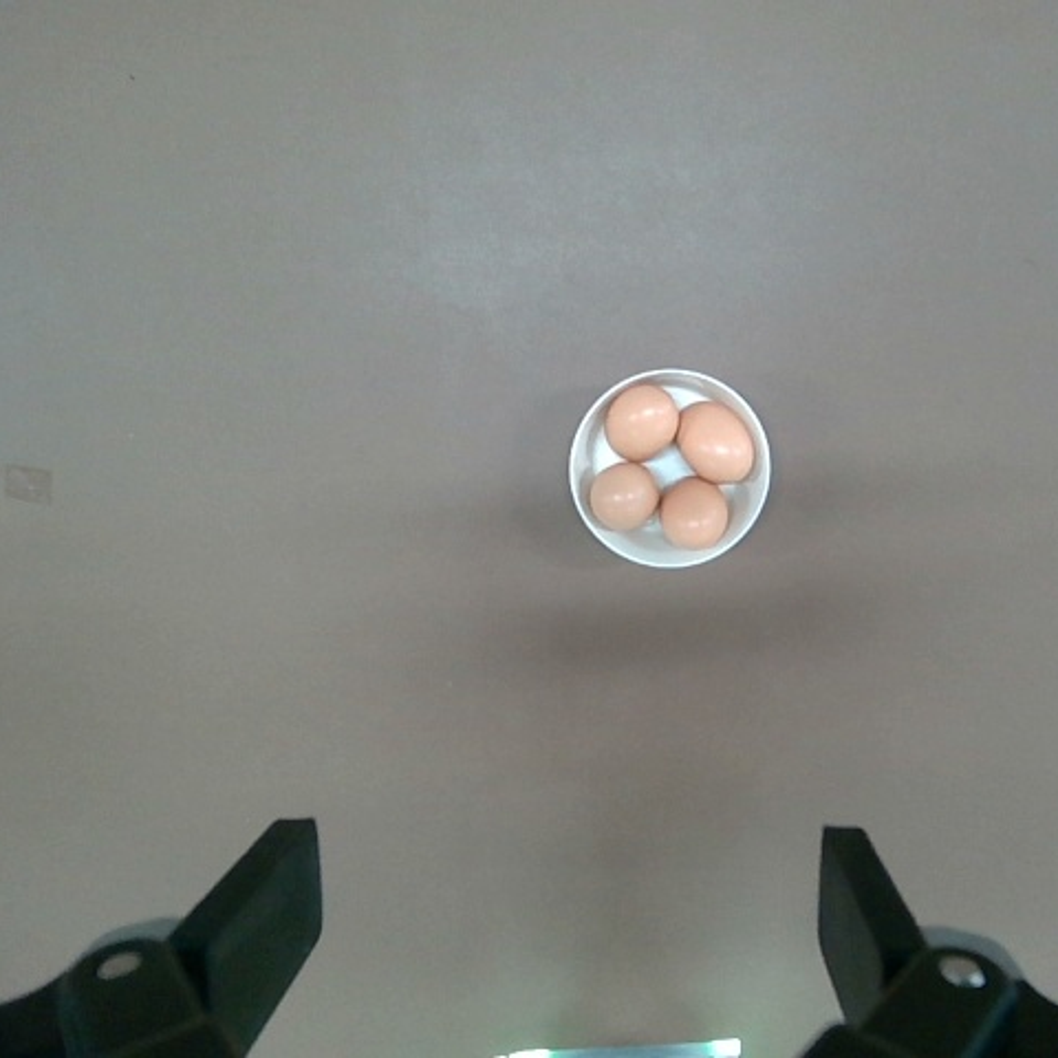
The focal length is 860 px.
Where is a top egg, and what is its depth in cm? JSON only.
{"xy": [713, 439], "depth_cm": 50.3}
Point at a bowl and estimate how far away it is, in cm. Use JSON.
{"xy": [640, 545], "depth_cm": 52.1}
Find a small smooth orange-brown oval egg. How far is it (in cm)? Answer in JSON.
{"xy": [640, 424], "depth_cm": 49.8}
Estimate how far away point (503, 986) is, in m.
0.644
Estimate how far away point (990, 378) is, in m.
0.542
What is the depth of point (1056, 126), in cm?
50.7
